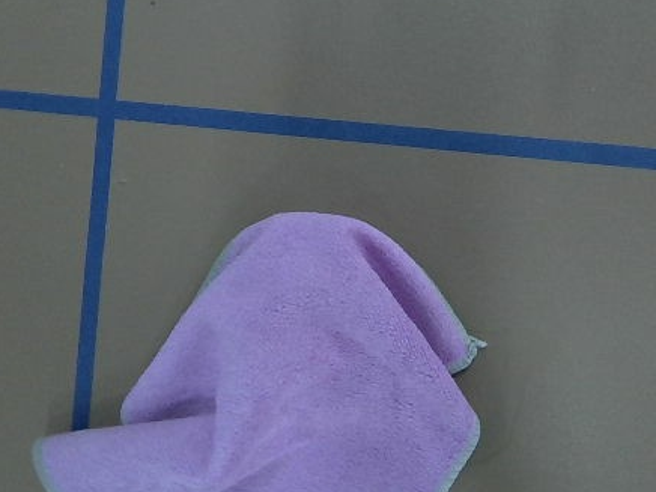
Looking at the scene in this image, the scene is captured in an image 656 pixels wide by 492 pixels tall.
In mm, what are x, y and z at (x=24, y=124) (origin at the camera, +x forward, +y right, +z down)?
(391, -165, -67)

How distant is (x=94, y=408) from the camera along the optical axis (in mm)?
395

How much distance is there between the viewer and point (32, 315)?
0.399 m

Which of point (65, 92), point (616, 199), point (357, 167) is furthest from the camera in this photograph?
point (65, 92)

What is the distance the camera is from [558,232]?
331 mm

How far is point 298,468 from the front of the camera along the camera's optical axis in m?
0.366

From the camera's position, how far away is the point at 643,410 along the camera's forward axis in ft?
1.078

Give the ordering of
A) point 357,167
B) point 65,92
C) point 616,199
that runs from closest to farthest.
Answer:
point 616,199
point 357,167
point 65,92

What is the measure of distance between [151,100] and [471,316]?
0.661ft

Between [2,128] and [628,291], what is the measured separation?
341 mm

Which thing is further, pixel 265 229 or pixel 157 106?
pixel 157 106

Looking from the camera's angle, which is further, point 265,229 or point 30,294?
point 30,294

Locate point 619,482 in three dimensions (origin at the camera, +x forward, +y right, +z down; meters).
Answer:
(0.334, 0.143, 0.116)

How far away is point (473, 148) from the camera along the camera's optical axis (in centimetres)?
33.7

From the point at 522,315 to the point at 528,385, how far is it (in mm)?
35

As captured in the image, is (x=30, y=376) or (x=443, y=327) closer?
(x=443, y=327)

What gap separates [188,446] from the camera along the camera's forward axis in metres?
0.337

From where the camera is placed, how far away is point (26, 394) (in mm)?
403

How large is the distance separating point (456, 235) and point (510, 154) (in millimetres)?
48

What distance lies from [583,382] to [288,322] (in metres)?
0.147

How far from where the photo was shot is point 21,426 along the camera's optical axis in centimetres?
40.5

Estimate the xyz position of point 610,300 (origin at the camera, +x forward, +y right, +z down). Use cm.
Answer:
(32.8, 13.6, 2.6)

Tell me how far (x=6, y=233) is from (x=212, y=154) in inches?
5.02
